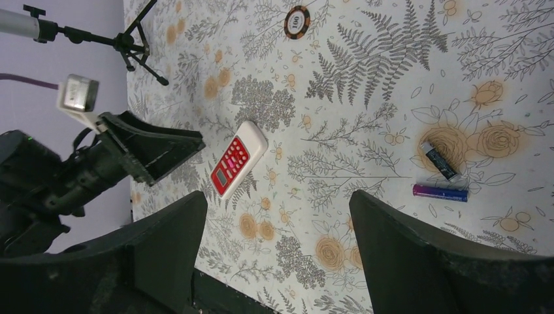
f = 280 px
Sliding the slim white plastic remote control toward the purple battery located at [432, 192]? Push it left or right, as the camera sees it? right
If a zoomed-in crop is centered on the purple battery located at [432, 192] and I want it on the slim white plastic remote control instead, which way do I slide the crop, right or left? left
Would a depth camera at this viewpoint give the slim white plastic remote control a greater depth reading than the purple battery located at [432, 192]? yes
